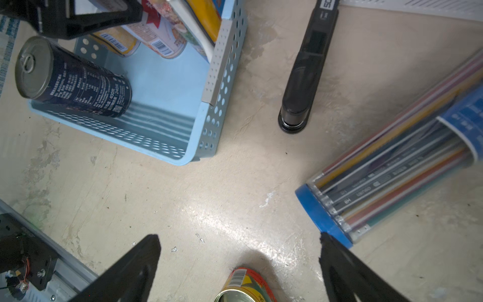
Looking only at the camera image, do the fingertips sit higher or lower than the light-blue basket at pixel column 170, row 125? lower
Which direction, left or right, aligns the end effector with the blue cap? right
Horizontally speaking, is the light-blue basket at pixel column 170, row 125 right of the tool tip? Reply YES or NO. NO
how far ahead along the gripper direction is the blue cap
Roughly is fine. 5 centimetres
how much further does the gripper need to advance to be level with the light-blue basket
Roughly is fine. 20 centimetres
